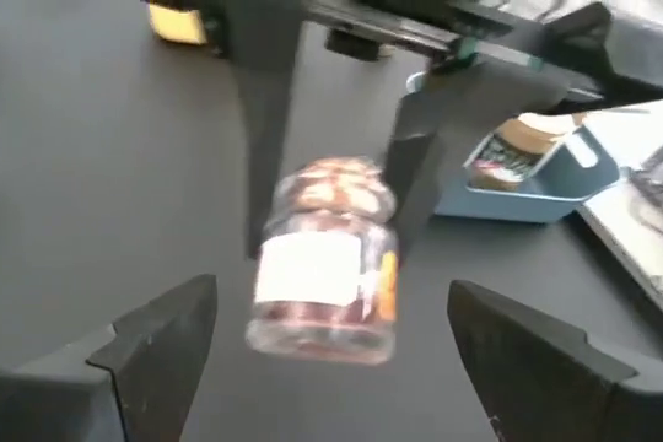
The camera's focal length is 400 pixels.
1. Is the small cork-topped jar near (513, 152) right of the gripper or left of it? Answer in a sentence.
Relative to my fingers, the small cork-topped jar near (513, 152) is on my right.
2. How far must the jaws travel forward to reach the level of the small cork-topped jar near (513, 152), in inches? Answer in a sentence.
In the pointing direction, the distance still to close between the jaws and the small cork-topped jar near (513, 152) is 10 inches.
